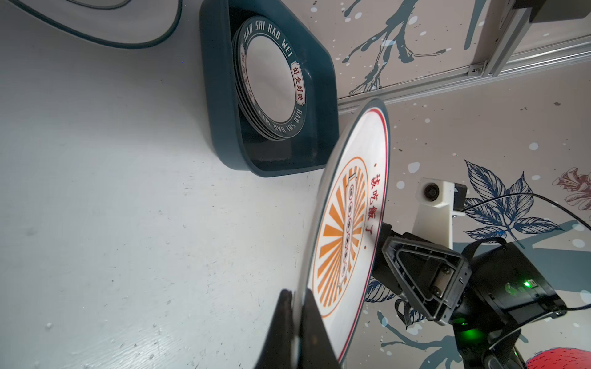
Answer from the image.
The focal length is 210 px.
Q: Looking at this photo, would you say the plastic bin at x=220, y=105 is nearer to the camera than the orange sunburst plate at x=345, y=229? Answer yes or no.
A: No
Q: Please compare the point at x=275, y=51 and the countertop at x=128, y=191 and say which is nearer to the camera.
A: countertop at x=128, y=191
Q: Work out how far the point at x=467, y=224 is from the camera's viewpoint. Measure in m.
A: 0.549
Q: the point at x=497, y=297 vs the point at x=366, y=338, which is further away
A: point at x=366, y=338
Q: Between the point at x=58, y=82 and the point at x=306, y=18, which is nearer the lens?
A: point at x=58, y=82
